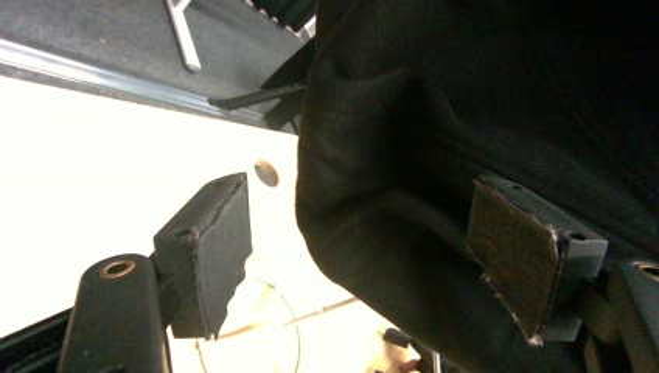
closer to camera (the spot at pixel (x=145, y=39) vs the spot at pixel (x=114, y=89)): the spot at pixel (x=114, y=89)
the spot at pixel (x=282, y=114) distance from the spot at pixel (x=114, y=89): 728 mm
the spot at pixel (x=78, y=266) z distance from camera: 258 mm
direct distance the spot at pixel (x=439, y=333)–the spot at pixel (x=145, y=39): 1529 mm
closer: the spot at pixel (x=282, y=114) or the spot at pixel (x=80, y=47): the spot at pixel (x=80, y=47)
sensor-to-spot at pixel (x=282, y=28) distance: 2511 mm
